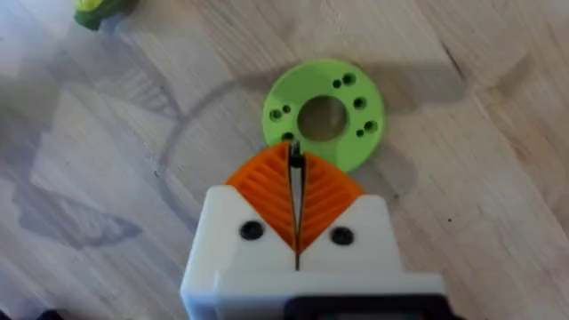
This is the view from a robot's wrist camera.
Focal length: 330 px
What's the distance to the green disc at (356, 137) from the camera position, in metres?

About 0.237 metres from the camera.

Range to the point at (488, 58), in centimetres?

The point at (488, 58) sits about 24.0 centimetres away.

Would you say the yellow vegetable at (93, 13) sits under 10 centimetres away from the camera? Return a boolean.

false

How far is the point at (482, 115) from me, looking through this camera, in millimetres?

I'd estimate 249 millimetres.

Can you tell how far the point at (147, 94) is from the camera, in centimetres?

I'd estimate 25.4 centimetres.

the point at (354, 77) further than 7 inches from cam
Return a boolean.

true

